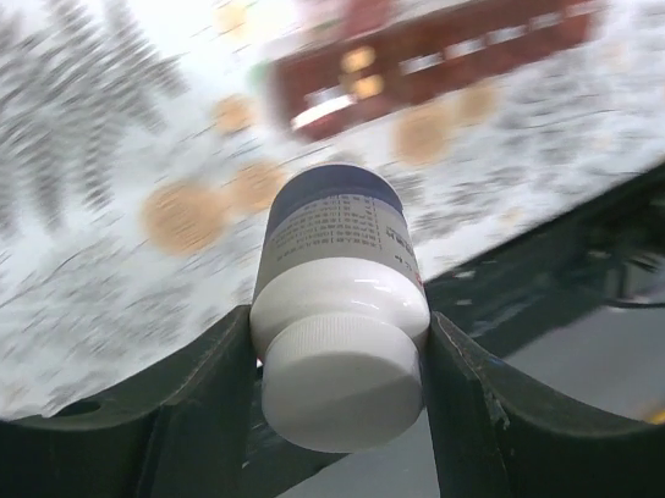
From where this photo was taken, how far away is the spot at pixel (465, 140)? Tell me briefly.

The depth is 0.307 m.

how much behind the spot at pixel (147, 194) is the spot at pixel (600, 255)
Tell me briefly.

by 0.198 m

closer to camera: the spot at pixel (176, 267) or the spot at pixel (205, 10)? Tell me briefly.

Closer: the spot at pixel (205, 10)

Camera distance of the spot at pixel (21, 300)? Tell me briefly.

Approximately 0.226 m.

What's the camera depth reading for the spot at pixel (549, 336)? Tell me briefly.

It's about 0.458 m away.

